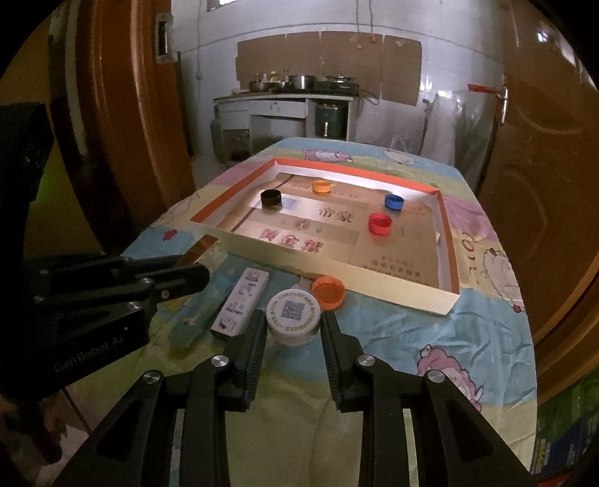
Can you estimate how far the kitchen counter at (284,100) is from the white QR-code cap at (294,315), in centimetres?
Best guess: 182.6 centimetres.

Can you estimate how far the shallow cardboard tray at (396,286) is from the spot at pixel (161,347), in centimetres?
Best guess: 21.5 centimetres.

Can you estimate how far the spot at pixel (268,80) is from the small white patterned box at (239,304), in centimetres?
Best guess: 241.2 centimetres.

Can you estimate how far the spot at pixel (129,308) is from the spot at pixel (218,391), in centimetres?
Best guess: 4.8 centimetres.

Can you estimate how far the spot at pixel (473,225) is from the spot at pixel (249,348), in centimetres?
Best guess: 39.2 centimetres.

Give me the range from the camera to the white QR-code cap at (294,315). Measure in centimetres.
11.7 centimetres.

